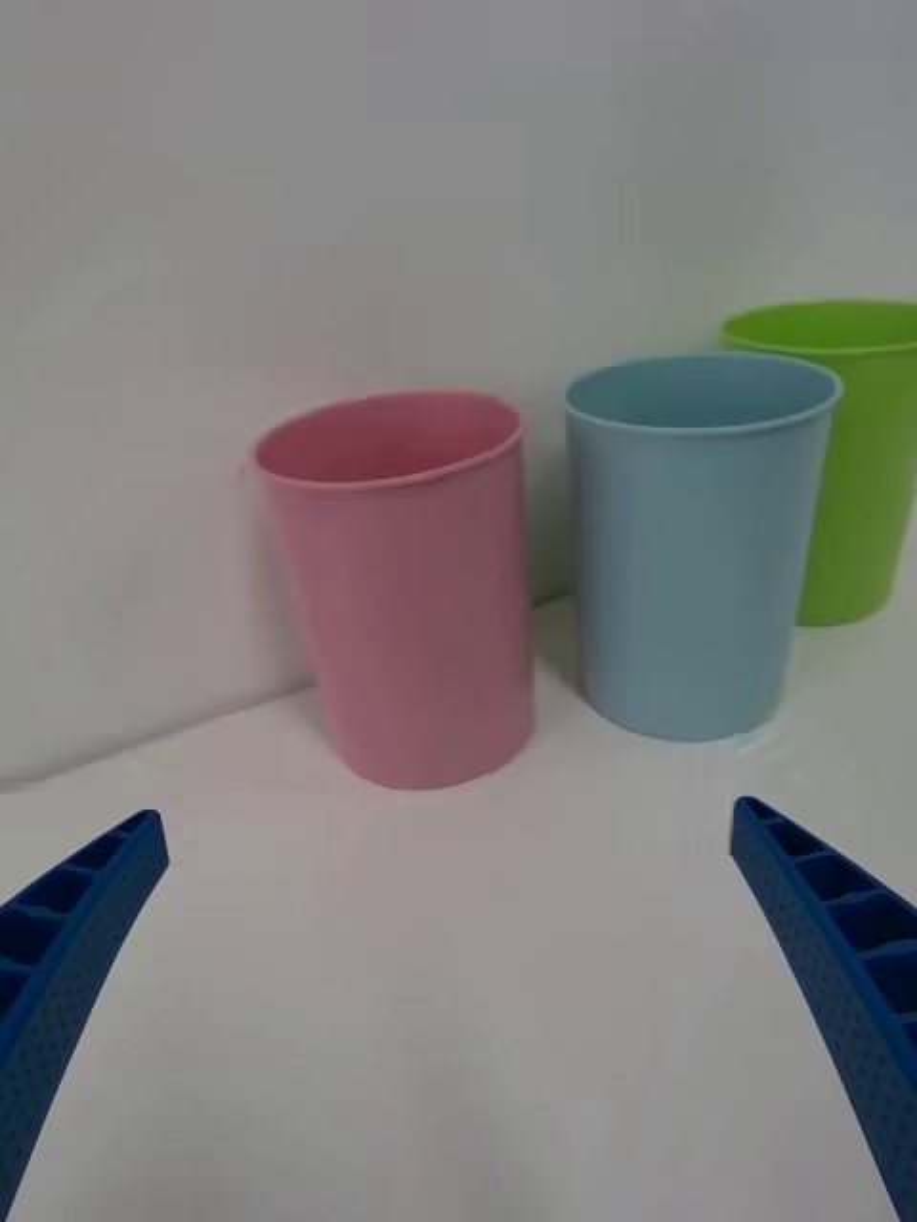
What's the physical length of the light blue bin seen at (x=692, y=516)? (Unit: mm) 266 millimeters
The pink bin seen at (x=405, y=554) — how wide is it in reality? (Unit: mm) 143 millimeters
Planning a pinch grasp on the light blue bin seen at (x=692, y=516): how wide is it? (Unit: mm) 141 millimeters
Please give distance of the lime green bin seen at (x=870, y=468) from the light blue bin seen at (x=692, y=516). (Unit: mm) 199 millimeters
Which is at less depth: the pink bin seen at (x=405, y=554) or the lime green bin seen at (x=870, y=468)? the pink bin
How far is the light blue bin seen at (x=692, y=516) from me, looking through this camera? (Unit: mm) 423 millimeters
